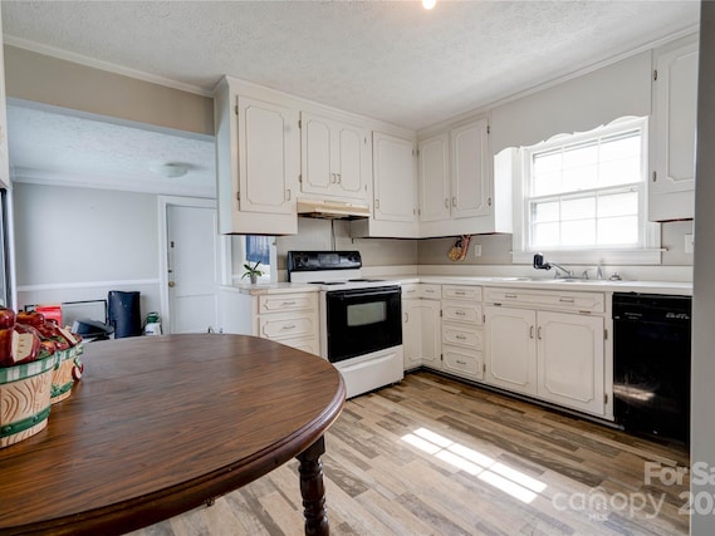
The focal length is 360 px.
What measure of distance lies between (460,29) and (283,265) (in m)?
2.18

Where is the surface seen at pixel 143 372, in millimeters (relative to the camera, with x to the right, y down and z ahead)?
(-536, 263, 941)

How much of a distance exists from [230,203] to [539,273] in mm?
2547

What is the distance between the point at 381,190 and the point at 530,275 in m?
1.56

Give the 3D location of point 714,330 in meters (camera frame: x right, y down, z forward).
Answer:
(0.44, 0.08, 0.43)

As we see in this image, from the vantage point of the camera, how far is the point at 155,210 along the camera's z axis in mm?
5471

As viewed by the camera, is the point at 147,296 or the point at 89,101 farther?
the point at 147,296

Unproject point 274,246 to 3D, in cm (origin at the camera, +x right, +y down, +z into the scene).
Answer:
(-72, -19, 323)

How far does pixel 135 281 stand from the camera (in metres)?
5.34

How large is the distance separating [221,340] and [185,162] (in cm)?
388

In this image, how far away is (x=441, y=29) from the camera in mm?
2071

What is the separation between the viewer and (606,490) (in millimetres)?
1649

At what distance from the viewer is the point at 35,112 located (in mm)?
3048

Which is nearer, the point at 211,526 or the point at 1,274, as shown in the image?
the point at 211,526

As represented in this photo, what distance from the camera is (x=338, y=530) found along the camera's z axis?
1478 millimetres

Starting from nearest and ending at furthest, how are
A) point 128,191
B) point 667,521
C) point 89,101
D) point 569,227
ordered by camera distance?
point 667,521, point 89,101, point 569,227, point 128,191

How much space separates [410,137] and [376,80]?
1.12 m

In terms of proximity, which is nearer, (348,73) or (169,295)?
(348,73)

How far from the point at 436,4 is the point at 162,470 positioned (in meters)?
2.23

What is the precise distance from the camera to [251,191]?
9.03ft

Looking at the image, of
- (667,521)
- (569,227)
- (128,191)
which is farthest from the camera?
(128,191)

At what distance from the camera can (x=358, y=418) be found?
99.4 inches

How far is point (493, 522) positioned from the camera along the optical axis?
1.48m
